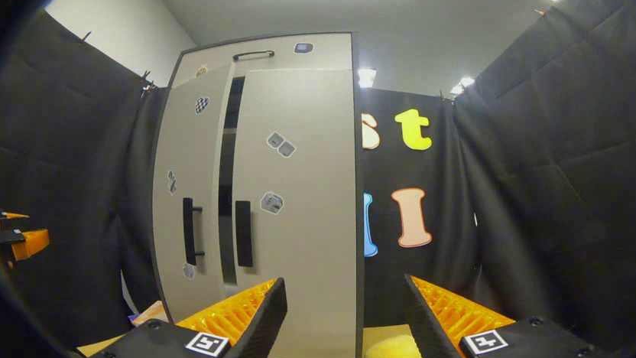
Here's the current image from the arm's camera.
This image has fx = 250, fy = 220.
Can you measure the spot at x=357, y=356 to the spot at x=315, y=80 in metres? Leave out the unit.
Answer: 0.680
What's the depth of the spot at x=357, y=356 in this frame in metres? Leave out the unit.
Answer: 0.401
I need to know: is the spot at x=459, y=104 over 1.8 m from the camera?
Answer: No
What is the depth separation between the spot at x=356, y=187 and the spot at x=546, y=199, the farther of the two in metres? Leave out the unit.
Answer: 0.094
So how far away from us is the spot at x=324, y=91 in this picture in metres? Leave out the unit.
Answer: 0.466
